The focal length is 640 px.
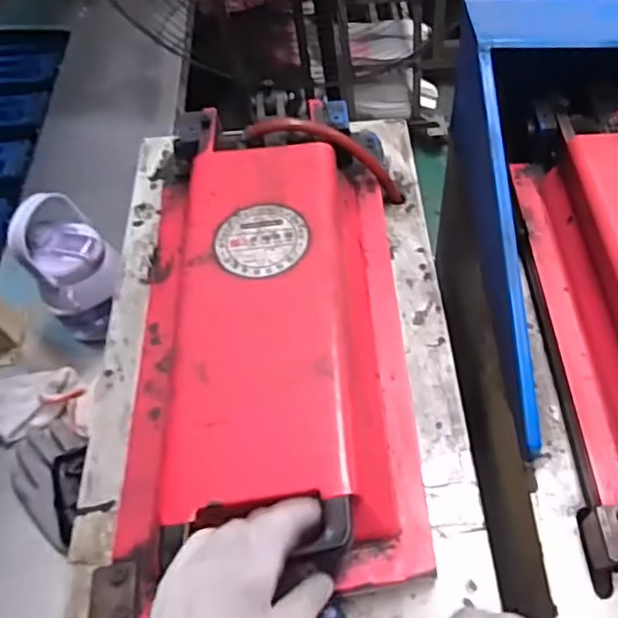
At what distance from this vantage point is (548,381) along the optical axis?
72.0 cm

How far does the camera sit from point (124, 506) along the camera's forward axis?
0.684 meters

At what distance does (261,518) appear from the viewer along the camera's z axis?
0.542 metres

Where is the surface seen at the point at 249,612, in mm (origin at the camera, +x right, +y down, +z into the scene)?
(-34, 206, 501)

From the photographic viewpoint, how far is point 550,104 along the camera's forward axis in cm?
80.5

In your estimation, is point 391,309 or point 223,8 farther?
point 223,8

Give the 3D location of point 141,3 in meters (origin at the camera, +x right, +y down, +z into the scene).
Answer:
(-0.388, -0.734, 1.529)

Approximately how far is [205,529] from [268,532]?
5.4 cm

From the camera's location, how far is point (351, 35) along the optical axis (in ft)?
5.934

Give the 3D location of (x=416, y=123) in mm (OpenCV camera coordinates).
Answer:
(355, -612, 1990)

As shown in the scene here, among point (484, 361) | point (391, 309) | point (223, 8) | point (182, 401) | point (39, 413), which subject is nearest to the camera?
point (182, 401)

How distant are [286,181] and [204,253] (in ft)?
0.401

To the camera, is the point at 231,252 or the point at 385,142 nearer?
the point at 231,252

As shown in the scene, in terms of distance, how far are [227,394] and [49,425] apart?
1.348 feet

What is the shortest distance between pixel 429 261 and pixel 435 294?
51 millimetres

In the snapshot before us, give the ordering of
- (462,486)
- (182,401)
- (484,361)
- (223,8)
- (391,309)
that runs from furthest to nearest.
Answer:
(223,8), (484,361), (391,309), (462,486), (182,401)

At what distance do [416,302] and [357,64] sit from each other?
1216 millimetres

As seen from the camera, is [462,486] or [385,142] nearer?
[462,486]

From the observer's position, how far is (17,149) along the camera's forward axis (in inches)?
49.38

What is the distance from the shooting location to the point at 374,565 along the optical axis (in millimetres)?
611

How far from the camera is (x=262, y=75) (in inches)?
68.96

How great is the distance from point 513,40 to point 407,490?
53.2 cm

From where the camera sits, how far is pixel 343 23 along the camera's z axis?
1.695 metres
